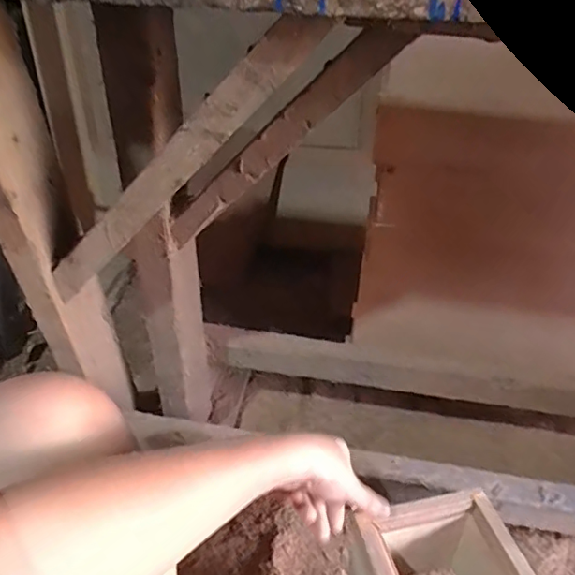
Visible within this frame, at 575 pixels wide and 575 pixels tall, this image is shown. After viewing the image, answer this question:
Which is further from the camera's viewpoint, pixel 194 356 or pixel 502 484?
pixel 194 356

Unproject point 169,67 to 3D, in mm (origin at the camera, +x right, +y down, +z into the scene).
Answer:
(-115, -215, 518)

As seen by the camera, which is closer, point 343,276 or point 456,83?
point 456,83

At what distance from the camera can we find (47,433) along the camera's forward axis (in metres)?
0.402

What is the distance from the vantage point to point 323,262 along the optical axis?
3.821ft

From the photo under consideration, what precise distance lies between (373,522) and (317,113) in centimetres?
42.1

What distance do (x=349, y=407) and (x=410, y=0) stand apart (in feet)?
2.475

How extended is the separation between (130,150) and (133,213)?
8.3cm

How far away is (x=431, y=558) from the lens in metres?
0.602

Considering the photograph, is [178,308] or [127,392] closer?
[178,308]

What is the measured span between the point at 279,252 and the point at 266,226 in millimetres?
72

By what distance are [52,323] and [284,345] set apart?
33.7 cm

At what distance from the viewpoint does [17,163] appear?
0.501m

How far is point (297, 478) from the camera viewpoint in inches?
18.56

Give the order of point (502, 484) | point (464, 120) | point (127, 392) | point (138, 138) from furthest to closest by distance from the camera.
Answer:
1. point (127, 392)
2. point (464, 120)
3. point (502, 484)
4. point (138, 138)

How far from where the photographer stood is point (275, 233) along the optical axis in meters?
1.086

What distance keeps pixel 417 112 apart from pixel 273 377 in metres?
0.546

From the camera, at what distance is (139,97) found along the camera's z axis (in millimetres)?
498

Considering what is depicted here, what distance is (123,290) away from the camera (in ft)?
3.837

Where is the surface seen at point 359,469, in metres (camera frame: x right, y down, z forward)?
(0.087, 0.222, 0.646)

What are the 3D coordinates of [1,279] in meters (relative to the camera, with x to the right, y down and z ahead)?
(-0.548, -0.015, 1.015)

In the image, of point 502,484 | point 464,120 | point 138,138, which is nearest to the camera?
point 138,138

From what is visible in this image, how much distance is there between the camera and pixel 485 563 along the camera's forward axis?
0.551 metres
